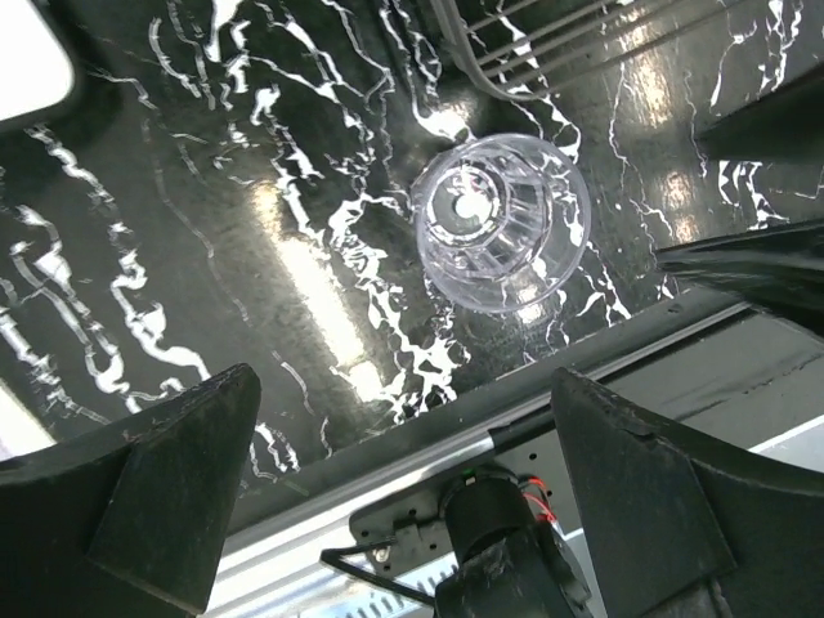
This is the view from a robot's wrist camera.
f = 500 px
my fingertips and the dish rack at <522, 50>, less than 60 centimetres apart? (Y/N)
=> Y.
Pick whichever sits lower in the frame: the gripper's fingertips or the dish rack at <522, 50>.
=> The gripper's fingertips.
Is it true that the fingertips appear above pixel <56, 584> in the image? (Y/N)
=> Y.
